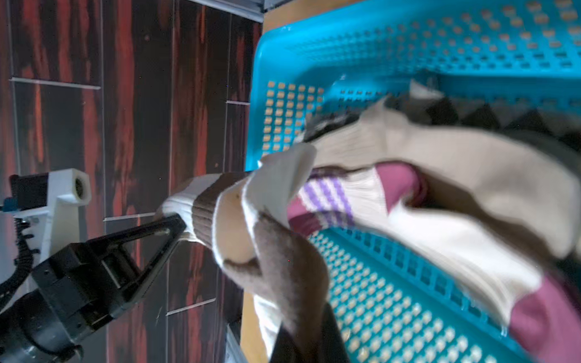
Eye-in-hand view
Is the surface at <406, 308> set back farther from the camera than the surface at <344, 223>?
no
Is it the surface at <87, 306> or the surface at <196, 20> that's farther from the camera?
the surface at <196, 20>
depth of the surface at <119, 0>
Measure in cm. A rough figure will do.
~47 centimetres
Determine whether the surface at <87, 35> or the surface at <356, 324> is closer to the camera.
the surface at <356, 324>
How far off is the surface at <406, 308> from the surface at <87, 306> (cm)? A rough figure will do.
~27 centimetres
Give me the direct distance from the surface at <344, 223> to the surface at <119, 0>. Measure in cm. A rough figure will do.
~50 centimetres
What is the true 3D distance from the surface at <356, 324> to the surface at <196, 20> (cm)? A rough figure will do.
~54 centimetres
